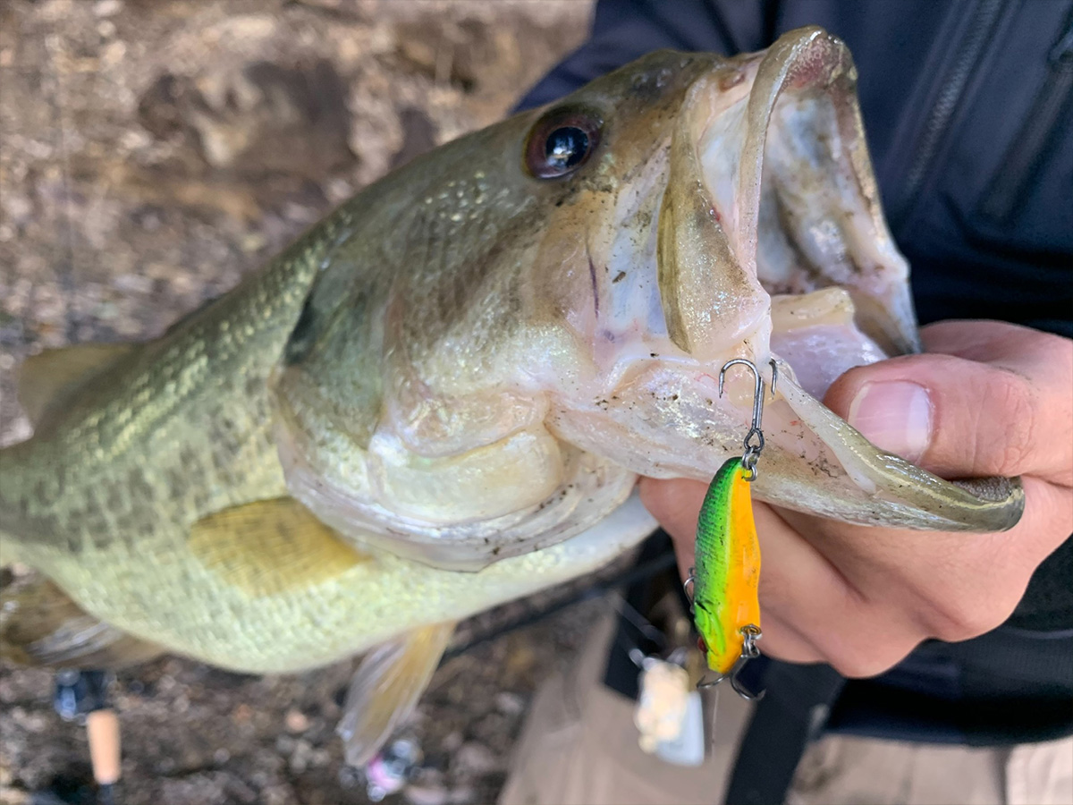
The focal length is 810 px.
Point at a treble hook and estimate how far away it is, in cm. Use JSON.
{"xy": [756, 409], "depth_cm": 15.1}
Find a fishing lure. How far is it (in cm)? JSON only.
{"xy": [730, 554], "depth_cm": 14.8}
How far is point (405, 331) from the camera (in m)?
0.208
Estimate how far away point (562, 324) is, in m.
0.178
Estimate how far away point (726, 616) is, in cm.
14.8
